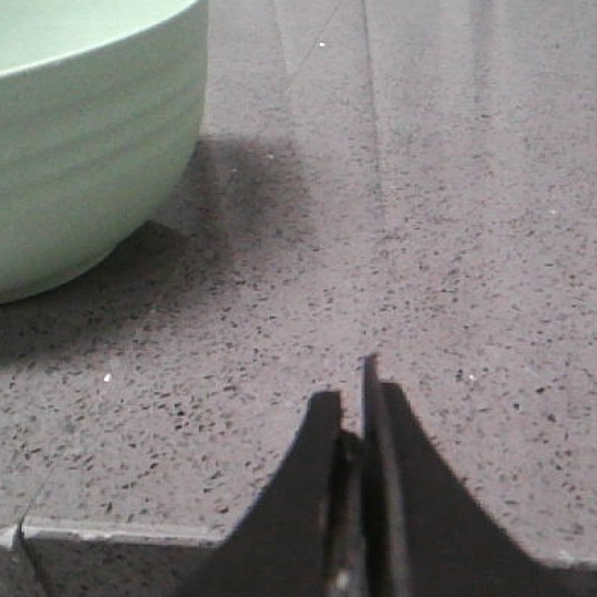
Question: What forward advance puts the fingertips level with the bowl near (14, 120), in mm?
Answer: Counting only the direction the gripper points, the bowl near (14, 120) is ahead of the jaw tips by 110mm.

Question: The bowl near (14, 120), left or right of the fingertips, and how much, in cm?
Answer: To line the gripper up with the bowl near (14, 120), it needs to move 9.5cm left.

